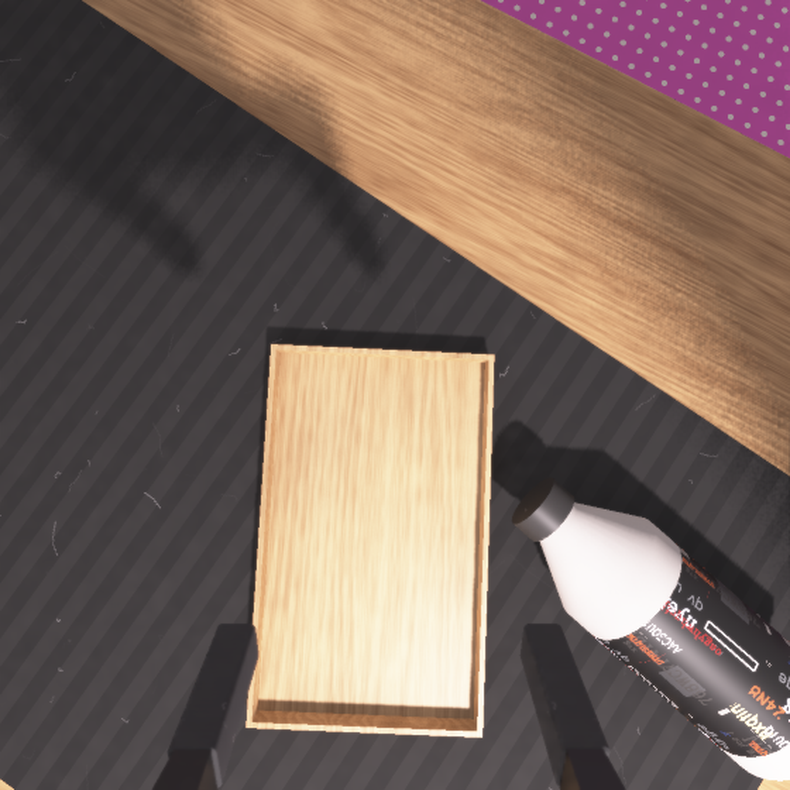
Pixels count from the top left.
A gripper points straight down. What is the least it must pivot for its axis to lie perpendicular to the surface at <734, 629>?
27°
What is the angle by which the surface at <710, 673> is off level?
16°
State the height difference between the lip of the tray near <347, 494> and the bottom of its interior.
1.1cm
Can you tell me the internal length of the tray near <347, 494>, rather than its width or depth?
19.1cm
